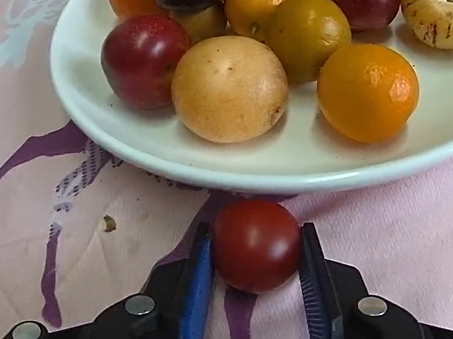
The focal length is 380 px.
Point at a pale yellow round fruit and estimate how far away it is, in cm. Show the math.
Pixel: (230, 89)
Edge pixels: (173, 104), (285, 74)
Apparent size = sqrt((285 - 173)^2 + (104 - 74)^2) = 116 px
Physical size: about 4.3 cm
Distance = focal length * physical size / apparent size = 380 * 4.3 / 116 = 14.1 cm
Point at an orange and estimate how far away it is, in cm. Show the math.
Pixel: (368, 93)
Edge pixels: (321, 67), (410, 118)
Apparent size = sqrt((410 - 321)^2 + (118 - 67)^2) = 103 px
Physical size: about 3.6 cm
Distance = focal length * physical size / apparent size = 380 * 3.6 / 103 = 13.3 cm
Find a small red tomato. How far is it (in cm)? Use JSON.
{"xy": [257, 246], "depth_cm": 10.9}
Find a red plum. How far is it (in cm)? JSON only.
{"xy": [145, 61], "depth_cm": 14.3}
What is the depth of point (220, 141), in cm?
14.0
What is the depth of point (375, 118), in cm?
12.4
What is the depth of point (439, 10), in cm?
14.6
